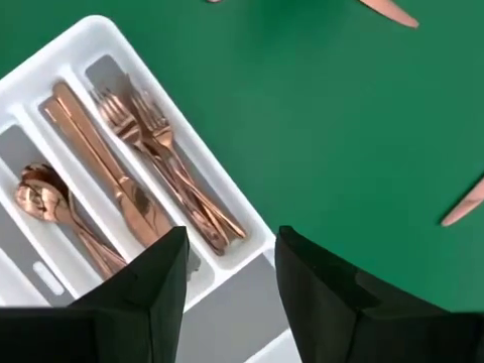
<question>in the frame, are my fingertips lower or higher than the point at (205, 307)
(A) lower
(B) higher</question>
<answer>B</answer>
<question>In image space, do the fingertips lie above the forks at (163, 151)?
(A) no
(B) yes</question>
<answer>A</answer>
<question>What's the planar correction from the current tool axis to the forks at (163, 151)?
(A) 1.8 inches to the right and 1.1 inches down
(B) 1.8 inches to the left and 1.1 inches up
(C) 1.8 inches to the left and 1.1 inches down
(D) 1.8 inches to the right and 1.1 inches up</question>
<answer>C</answer>
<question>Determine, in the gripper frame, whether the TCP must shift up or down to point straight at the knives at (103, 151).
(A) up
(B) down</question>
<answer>B</answer>
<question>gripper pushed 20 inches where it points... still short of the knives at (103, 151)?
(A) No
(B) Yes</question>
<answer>A</answer>
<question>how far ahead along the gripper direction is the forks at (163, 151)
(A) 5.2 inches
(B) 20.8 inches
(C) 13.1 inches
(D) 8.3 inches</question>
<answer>D</answer>
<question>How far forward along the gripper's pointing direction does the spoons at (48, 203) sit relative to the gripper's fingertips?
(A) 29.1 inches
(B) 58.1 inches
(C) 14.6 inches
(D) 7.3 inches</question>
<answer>D</answer>
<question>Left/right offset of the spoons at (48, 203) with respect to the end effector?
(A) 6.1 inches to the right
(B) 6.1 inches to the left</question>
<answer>B</answer>
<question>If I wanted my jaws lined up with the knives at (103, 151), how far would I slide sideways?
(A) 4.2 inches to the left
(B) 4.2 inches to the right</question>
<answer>A</answer>
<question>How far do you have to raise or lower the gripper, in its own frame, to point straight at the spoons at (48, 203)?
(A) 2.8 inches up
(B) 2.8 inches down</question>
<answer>B</answer>
